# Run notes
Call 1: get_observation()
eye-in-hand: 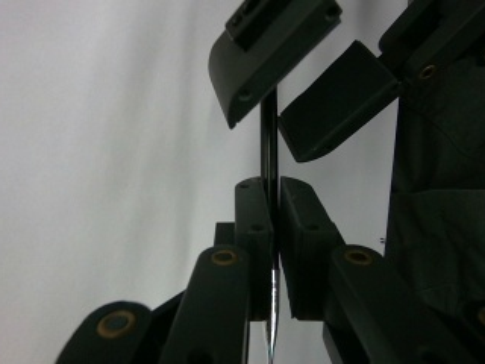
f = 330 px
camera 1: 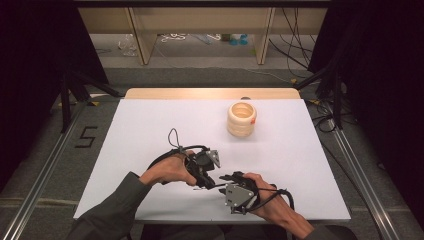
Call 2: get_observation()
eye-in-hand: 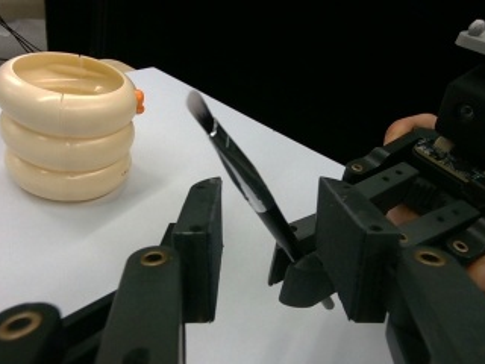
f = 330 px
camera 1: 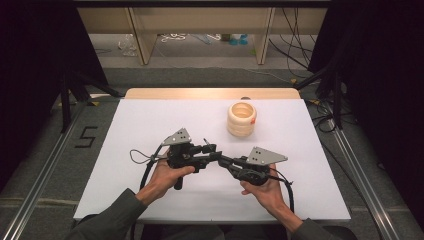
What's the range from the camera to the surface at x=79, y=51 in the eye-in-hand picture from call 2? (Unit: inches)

Roughly 54.1 inches from the viewpoint.

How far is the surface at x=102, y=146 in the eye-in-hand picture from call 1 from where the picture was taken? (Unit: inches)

Approximately 6.4 inches.

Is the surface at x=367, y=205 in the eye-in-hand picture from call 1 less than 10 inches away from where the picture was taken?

Yes.

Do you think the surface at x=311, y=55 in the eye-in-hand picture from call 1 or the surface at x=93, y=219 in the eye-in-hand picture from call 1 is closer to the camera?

The surface at x=93, y=219 in the eye-in-hand picture from call 1 is the nearer one.

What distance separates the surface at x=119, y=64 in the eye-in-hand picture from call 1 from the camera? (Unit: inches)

That's 6.6 inches.

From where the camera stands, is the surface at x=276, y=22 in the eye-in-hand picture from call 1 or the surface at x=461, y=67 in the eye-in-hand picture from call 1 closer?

Should be the surface at x=276, y=22 in the eye-in-hand picture from call 1.

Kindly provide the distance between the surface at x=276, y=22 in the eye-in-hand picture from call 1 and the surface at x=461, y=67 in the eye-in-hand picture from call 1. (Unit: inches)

Roughly 8.9 inches.

